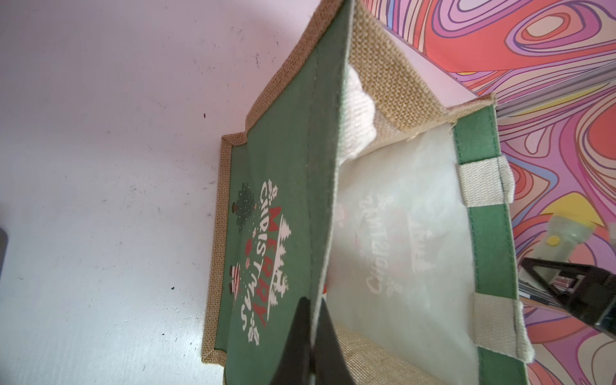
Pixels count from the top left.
Along the viewing direction, how far away is the spot at [408, 315]? A rough figure will do.
Answer:
I'd estimate 9 inches.
So how far away from us is the spot at [176, 117] in this picture? A rough figure will do.
Answer:
10 inches from the camera.
Compute the depth of the spot at [177, 210] in camera coordinates. A rough figure will do.
Answer:
Roughly 10 inches.
From where this photo was taken, how far away is the spot at [68, 247]? A rough figure will do.
Answer:
Looks like 8 inches.
Distance, the spot at [431, 36] to the spot at [176, 117]? A rough figure will do.
Answer:
Estimated: 24 inches.
